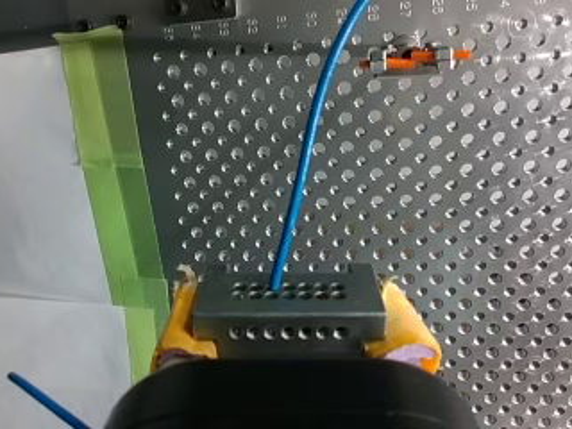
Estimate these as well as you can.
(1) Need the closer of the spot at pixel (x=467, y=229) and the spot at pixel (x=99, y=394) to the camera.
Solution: the spot at pixel (x=467, y=229)
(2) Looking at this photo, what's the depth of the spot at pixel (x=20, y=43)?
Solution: 0.402m
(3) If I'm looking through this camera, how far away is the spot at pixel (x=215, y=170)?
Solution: 0.401m
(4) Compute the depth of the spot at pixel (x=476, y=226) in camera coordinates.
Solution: 0.379m
